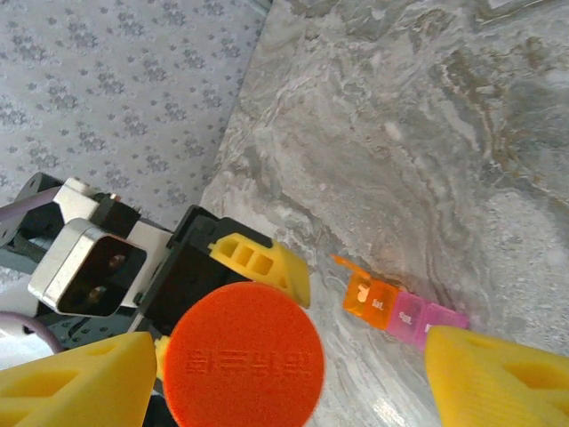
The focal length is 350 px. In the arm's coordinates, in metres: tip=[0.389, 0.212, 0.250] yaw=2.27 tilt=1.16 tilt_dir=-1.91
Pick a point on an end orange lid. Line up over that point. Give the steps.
End orange lid: at (244, 360)
Going straight down, the gripper lands at: (553, 366)
Offset right in the image: about -0.020 m
Offset up in the image: about -0.003 m
Image right, in the arm's axes = (cos(yaw), sin(yaw)) = (cos(2.27), sin(2.27)) = (-0.644, 0.765)
Image up, in the arm's axes = (-sin(yaw), cos(yaw)) = (-0.765, -0.644)
Move = offset right * image right + offset up * image up = -0.020 * (-0.644, 0.765) + (-0.003) * (-0.765, -0.644) = (0.015, -0.013) m
New position = tip + move = (0.389, 0.212) + (0.015, -0.013) = (0.404, 0.199) m
Distance to move = sqrt(0.015^2 + (-0.013)^2) = 0.01985 m
Lined up before the move (within 0.02 m)? 0.01985 < 0.02, so yes
